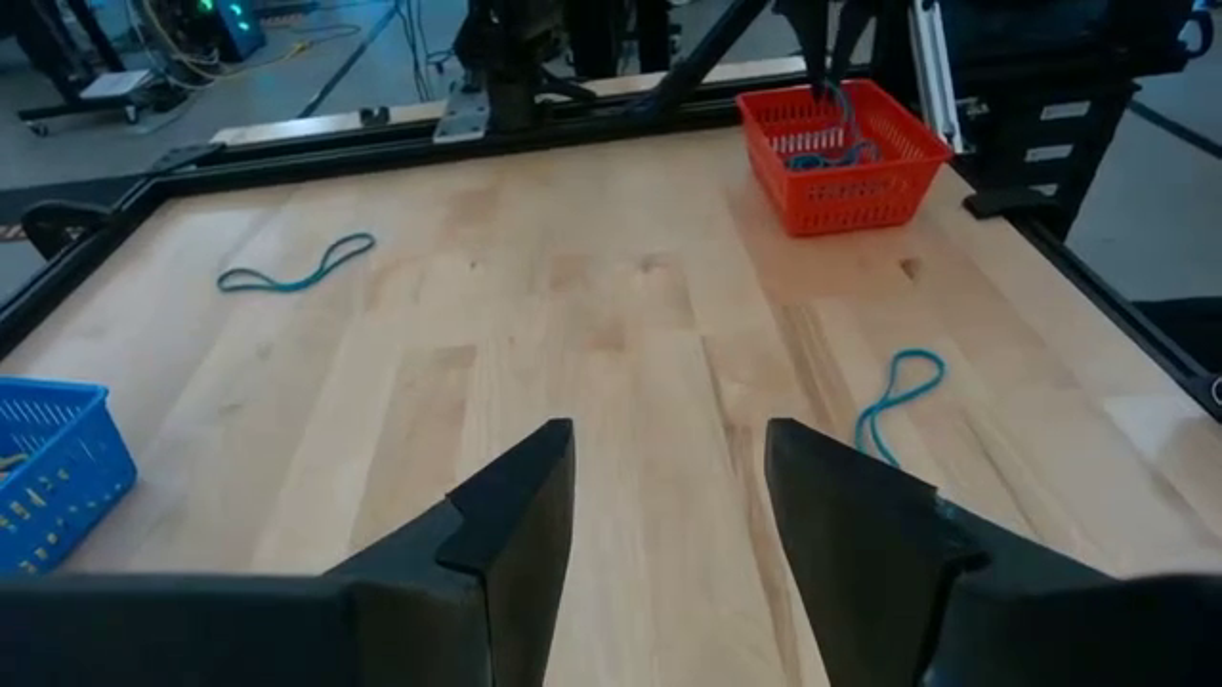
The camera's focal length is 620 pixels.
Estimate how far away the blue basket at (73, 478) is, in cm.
30.6
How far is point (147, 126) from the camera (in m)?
3.350
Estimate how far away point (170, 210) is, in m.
0.590
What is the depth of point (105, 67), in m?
3.794
